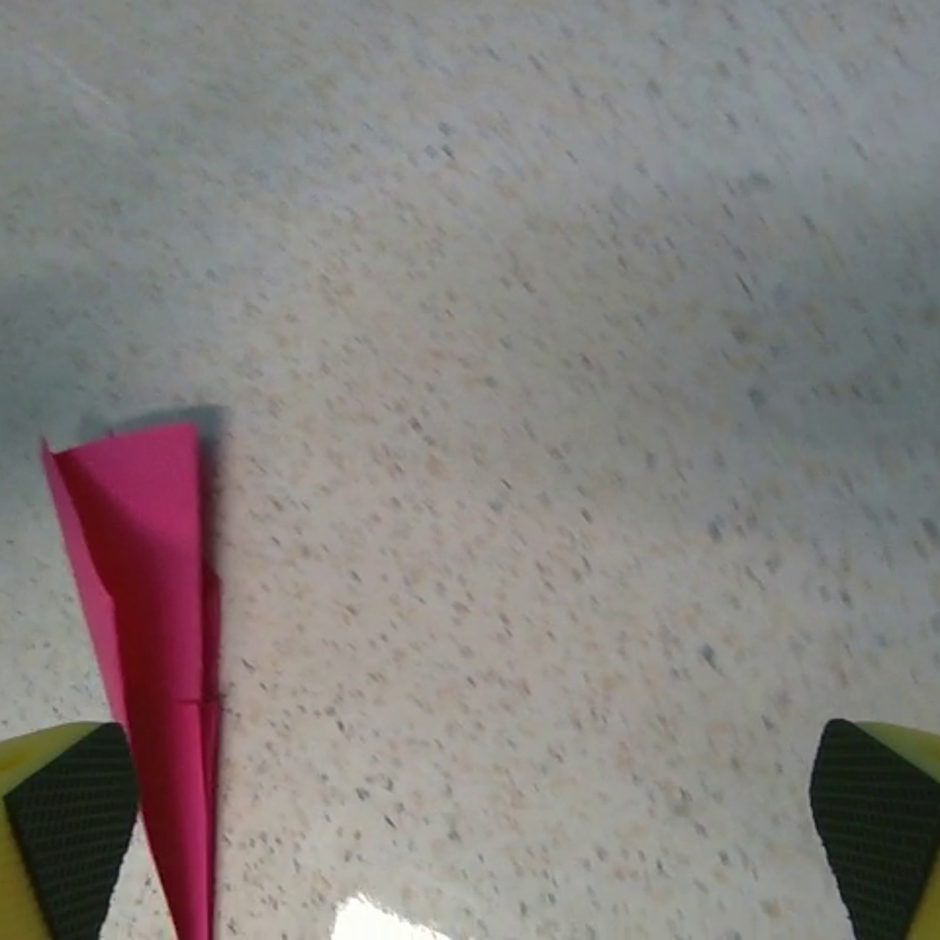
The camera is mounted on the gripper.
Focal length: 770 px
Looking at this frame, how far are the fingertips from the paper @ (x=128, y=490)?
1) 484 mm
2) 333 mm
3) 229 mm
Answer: 3) 229 mm
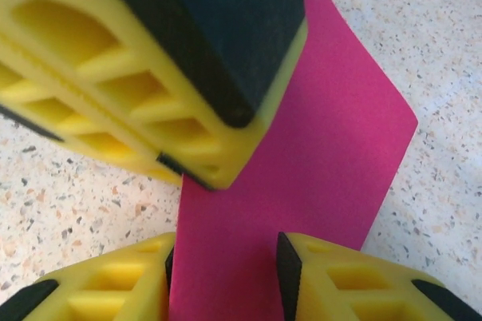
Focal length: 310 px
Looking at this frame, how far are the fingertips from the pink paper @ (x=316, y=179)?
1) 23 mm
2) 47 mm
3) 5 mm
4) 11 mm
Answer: 2) 47 mm
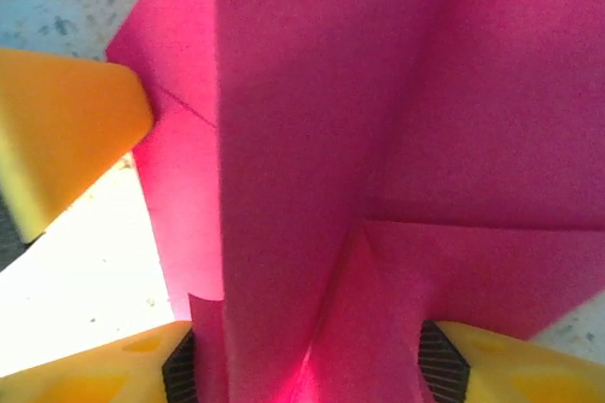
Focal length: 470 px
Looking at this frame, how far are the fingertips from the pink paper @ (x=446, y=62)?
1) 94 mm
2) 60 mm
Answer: 2) 60 mm
